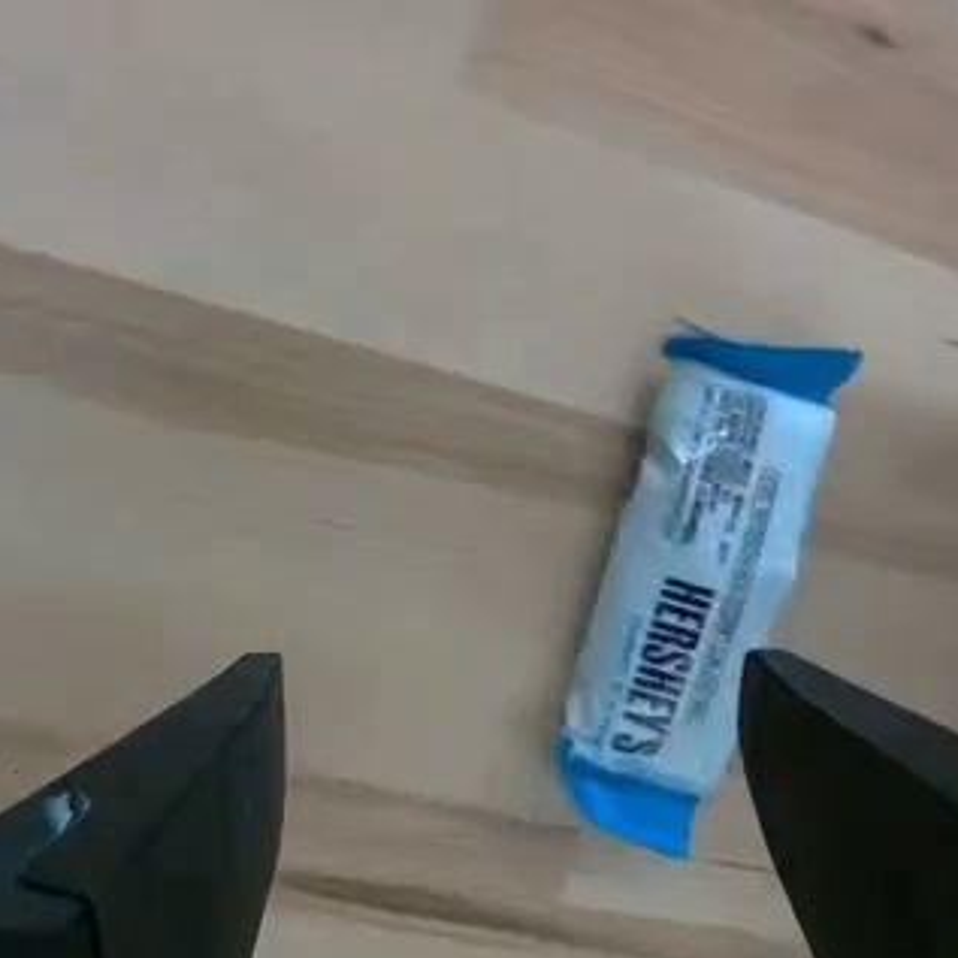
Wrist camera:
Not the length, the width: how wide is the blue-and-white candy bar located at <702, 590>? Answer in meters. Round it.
~0.03 m
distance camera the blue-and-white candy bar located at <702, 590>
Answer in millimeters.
~165 mm
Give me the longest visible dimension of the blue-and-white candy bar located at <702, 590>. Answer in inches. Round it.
~3 in
